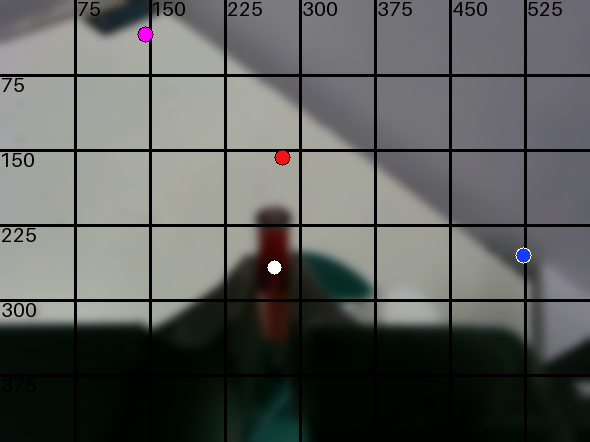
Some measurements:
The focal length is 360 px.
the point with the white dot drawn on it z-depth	5 inches.
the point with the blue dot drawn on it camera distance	23 inches.
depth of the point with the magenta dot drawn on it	18 inches.
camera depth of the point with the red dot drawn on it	17 inches.
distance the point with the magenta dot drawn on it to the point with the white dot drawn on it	17 inches.
